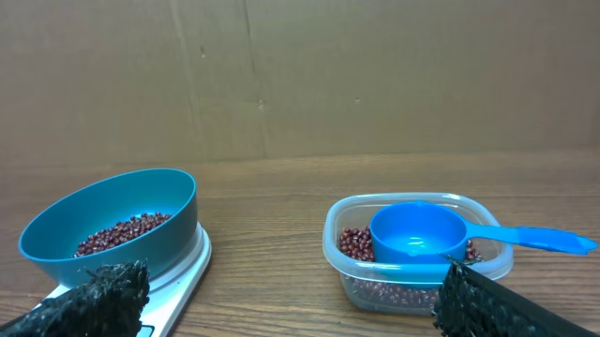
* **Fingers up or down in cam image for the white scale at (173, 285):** Down
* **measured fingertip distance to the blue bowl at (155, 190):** 350 mm
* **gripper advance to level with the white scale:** 163 mm
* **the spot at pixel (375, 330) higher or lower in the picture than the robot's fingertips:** Lower
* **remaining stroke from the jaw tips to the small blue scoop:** 192 mm
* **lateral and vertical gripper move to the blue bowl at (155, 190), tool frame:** Left by 186 mm and down by 119 mm
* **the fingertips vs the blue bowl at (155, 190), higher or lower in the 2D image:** Lower
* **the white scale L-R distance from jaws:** Left by 130 mm
